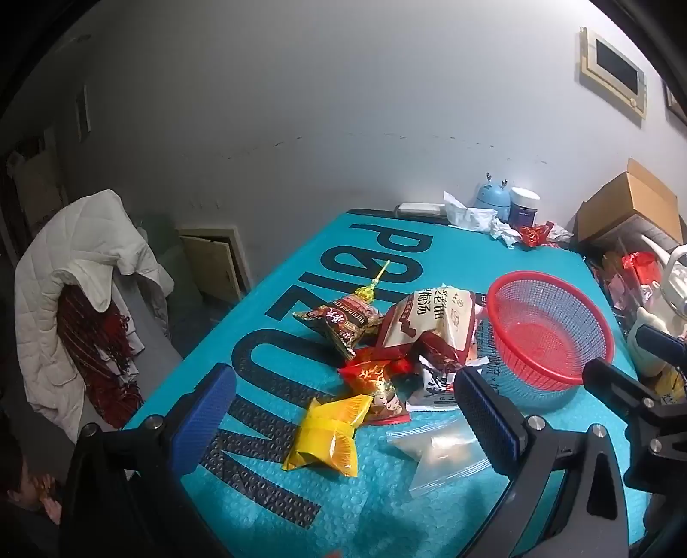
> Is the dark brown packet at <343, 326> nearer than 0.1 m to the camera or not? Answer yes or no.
no
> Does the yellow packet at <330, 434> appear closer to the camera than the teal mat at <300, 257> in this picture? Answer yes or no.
yes
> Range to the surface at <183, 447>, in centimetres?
It's about 6.0 cm away.
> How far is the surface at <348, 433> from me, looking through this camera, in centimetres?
Close to 18.4 cm.
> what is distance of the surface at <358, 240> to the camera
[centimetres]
About 49.8 cm.
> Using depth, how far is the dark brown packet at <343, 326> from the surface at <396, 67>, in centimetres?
The distance is about 58.0 cm.
